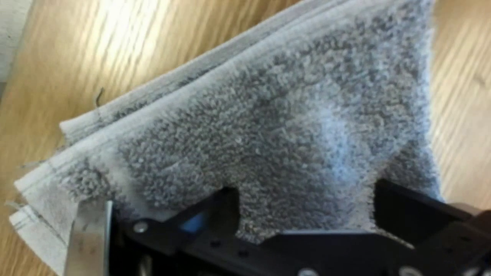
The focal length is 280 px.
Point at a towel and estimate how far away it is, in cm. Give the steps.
Location: (249, 127)
Endpoints: (61, 131), (429, 114)
Apparent span = √((429 - 61)² + (131 - 114)²) = 368 px
Real span ≈ 16.6 cm
Depth = focal length × real span / apparent span = 280 × 16.6 / 368 = 12.6 cm
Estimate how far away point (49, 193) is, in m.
0.121
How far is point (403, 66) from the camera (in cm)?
12.5
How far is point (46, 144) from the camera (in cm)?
12.6
